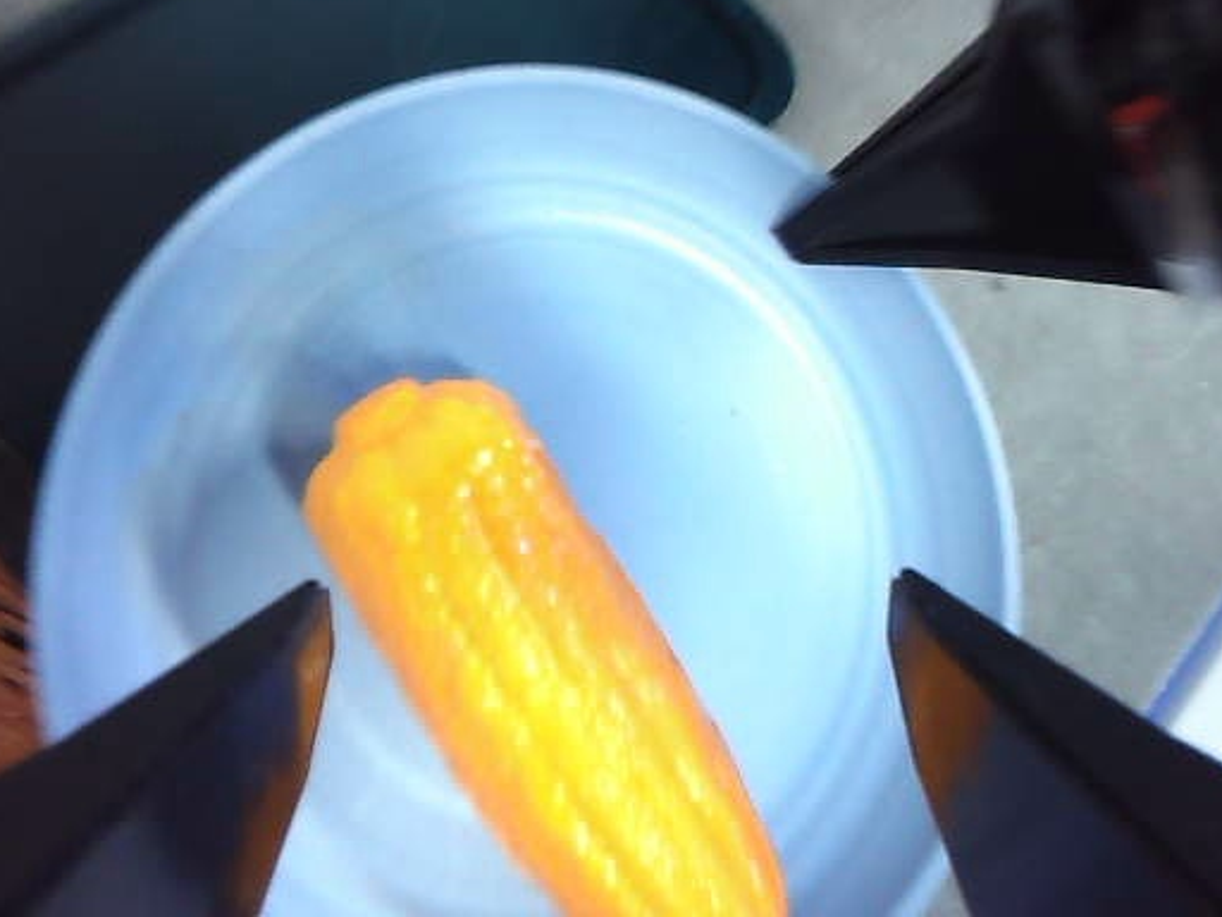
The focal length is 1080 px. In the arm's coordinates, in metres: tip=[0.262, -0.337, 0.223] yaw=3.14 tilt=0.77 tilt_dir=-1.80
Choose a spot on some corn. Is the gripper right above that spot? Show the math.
Corn: pixel (528, 657)
Where the gripper would land: (519, 681)
Offset right in the image ≈ 0.001 m
Offset up in the image ≈ 0.004 m
Image right, in the arm's axes = (cos(yaw), sin(yaw)) = (cos(3.14), sin(3.14)) = (-1.000, 0.002)
Image up, in the arm's axes = (-sin(yaw), cos(yaw)) = (-0.002, -1.000)
Move = offset right × image right + offset up × image up = 0.001 × (-1.000, 0.002) + 0.004 × (-0.002, -1.000) = (-0.001, -0.004) m
New position = tip + move = (0.262, -0.337) + (-0.001, -0.004) = (0.261, -0.341) m
Distance to move = √((-0.001)² + (-0.004)²) = 0.004 m
Lined up (within 0.02 m)? 0.004 < 0.02, so yes
